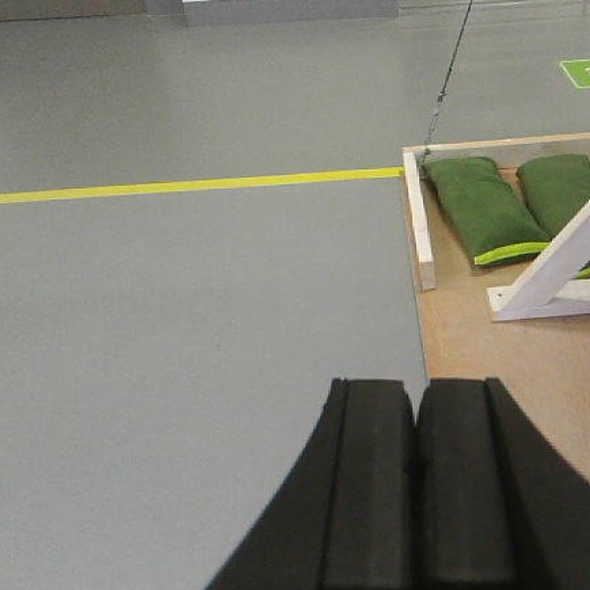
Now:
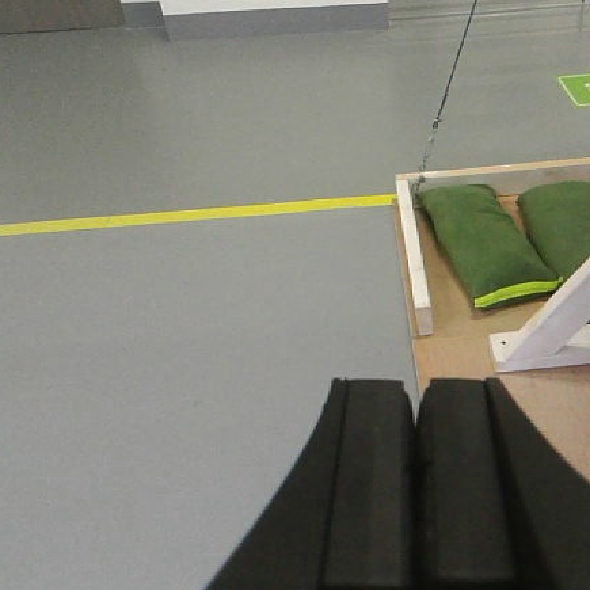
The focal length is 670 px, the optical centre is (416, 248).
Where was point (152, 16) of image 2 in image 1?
[172, 4]
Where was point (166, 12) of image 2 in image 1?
[186, 0]
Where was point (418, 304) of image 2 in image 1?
[422, 260]
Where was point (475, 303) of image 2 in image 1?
[475, 261]
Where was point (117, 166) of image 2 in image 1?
[139, 140]
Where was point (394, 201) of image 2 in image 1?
[401, 173]
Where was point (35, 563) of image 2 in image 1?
[74, 477]
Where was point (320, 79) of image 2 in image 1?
[332, 62]
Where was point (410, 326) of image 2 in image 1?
[414, 281]
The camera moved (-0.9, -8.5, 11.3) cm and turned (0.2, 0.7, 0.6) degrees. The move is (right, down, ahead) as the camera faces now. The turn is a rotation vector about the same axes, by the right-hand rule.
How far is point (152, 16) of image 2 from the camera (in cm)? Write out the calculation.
Same point in image 1: (172, 4)
Lens distortion: small
Without the rotation = (172, 4) rotated by (-0.2, -0.7, -0.6) degrees = (160, 8)
Parallax in x = 160 − 152 = 8 px, too small to triangulate
Estimated depth ≈ 321.6 cm
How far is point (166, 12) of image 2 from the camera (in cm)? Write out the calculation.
Same point in image 1: (186, 0)
Lens distortion: small
Without the rotation = (186, 0) rotated by (-0.2, -0.7, -0.6) degrees = (175, 4)
Parallax in x = 175 − 166 = 9 px, too small to triangulate
Estimated depth ≈ 302.0 cm
